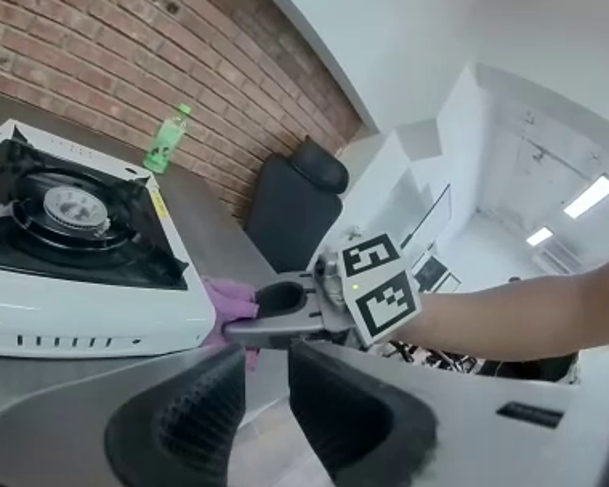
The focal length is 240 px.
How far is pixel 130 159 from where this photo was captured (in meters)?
0.55

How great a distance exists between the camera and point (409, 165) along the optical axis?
5.190 feet

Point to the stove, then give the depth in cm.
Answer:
(50,245), 13.0 cm

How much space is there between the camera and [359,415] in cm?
7.1

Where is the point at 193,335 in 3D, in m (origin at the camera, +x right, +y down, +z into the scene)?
(-0.103, 0.090, 0.208)

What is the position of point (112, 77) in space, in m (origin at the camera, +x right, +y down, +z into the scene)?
(-0.537, -0.481, 0.469)

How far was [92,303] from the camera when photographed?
0.428 ft

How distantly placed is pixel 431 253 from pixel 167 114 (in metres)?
4.00

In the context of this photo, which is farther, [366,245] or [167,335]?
[366,245]

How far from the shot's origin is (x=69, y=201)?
0.18m

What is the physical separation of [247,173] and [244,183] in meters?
0.05

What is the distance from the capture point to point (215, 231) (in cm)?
56.3

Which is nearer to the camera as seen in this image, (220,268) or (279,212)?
(220,268)

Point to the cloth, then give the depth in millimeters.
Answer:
[228,293], 232 millimeters

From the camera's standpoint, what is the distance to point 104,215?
0.20 meters

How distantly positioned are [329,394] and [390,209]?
1.85 meters

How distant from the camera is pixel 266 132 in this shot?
0.95 meters

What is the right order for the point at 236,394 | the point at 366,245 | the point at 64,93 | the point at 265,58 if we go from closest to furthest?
the point at 236,394 → the point at 366,245 → the point at 64,93 → the point at 265,58

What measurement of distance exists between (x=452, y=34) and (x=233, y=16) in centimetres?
131.0
